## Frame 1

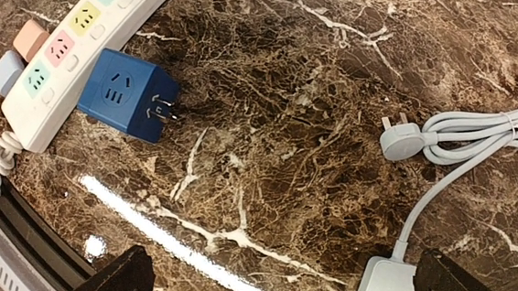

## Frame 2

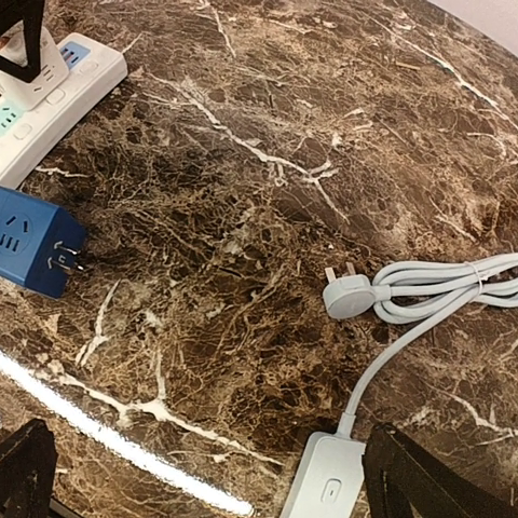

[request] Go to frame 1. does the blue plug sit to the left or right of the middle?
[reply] Left.
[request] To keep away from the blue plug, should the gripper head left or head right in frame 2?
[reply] Right.
